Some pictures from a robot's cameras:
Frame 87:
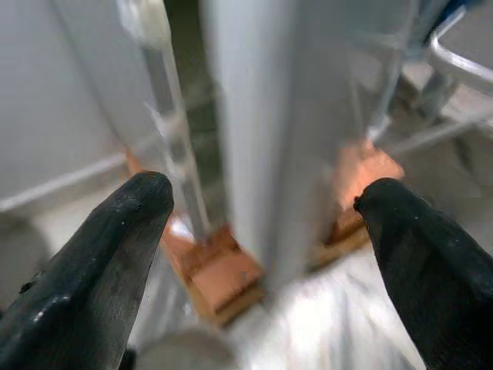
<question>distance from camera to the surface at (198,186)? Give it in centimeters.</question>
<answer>Approx. 53.1cm.</answer>
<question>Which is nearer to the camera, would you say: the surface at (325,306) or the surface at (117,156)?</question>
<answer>The surface at (325,306).</answer>
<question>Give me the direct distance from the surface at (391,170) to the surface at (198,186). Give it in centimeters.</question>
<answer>Approx. 52.1cm.</answer>
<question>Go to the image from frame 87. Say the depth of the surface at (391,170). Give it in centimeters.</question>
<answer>Approx. 78.3cm.</answer>
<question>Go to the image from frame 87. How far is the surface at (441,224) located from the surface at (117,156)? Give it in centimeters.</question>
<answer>Approx. 100.4cm.</answer>
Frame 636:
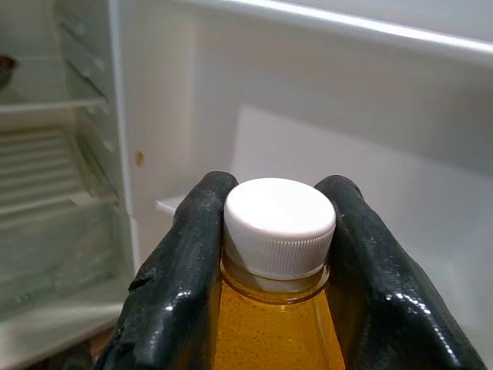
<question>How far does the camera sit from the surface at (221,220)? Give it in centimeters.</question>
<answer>Approx. 7.7cm.</answer>
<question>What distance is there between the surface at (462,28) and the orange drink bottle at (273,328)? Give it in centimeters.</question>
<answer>Approx. 18.1cm.</answer>
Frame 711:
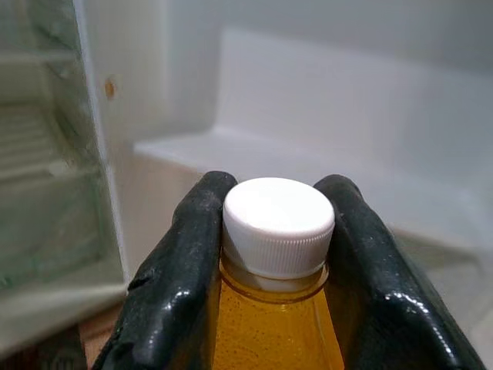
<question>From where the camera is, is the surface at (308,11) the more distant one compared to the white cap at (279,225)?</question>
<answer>Yep.</answer>
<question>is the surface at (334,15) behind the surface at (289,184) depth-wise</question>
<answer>Yep.</answer>
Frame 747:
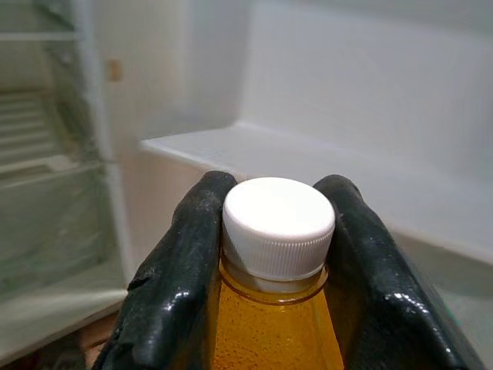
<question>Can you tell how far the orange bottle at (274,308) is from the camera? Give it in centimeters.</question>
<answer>Approx. 7.3cm.</answer>
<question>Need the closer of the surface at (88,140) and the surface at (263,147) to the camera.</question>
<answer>The surface at (263,147).</answer>
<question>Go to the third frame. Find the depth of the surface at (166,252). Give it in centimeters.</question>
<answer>Approx. 6.2cm.</answer>
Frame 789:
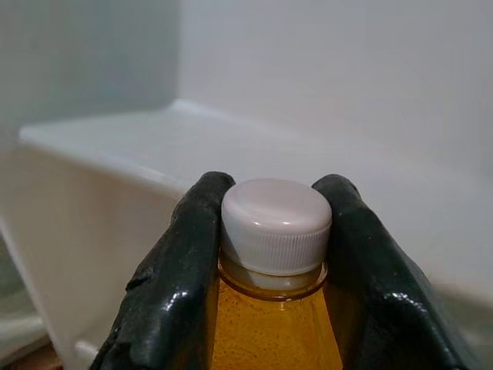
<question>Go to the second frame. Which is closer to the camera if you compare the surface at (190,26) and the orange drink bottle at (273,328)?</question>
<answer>The orange drink bottle at (273,328).</answer>
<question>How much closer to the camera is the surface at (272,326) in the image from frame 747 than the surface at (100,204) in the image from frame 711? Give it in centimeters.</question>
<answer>49.4cm.</answer>
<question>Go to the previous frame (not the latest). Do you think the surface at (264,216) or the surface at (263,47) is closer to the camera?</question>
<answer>The surface at (264,216).</answer>
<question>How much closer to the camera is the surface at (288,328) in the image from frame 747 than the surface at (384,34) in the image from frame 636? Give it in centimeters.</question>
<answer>11.1cm.</answer>
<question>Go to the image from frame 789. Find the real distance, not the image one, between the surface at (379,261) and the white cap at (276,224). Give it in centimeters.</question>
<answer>Approx. 2.2cm.</answer>
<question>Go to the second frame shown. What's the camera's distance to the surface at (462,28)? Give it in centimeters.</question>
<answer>Approx. 16.2cm.</answer>
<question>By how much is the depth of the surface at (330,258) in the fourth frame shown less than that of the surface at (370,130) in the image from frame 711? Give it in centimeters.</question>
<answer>19.6cm.</answer>
